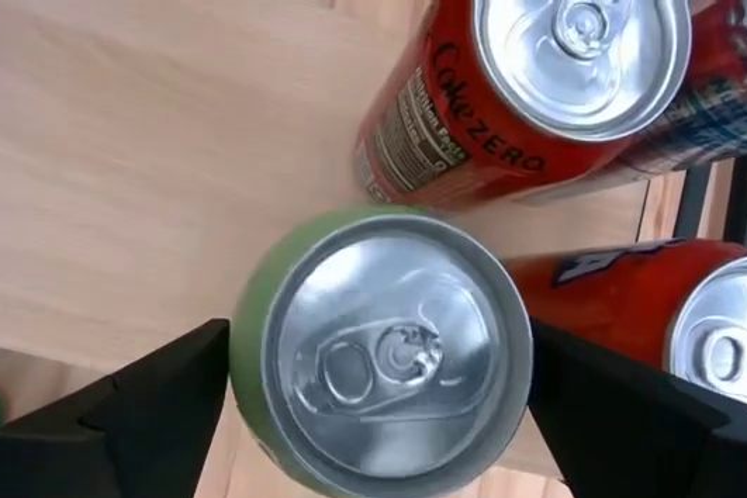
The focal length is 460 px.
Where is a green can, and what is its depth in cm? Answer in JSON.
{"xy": [379, 353], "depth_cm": 8.8}
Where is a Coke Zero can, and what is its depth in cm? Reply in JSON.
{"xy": [521, 85], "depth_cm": 11.1}
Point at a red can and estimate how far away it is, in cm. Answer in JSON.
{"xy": [716, 338], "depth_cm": 11.3}
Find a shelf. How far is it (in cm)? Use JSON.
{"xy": [99, 169], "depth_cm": 21.1}
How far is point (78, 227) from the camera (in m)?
0.21
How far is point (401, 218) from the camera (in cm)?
8.8
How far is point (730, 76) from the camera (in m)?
0.12
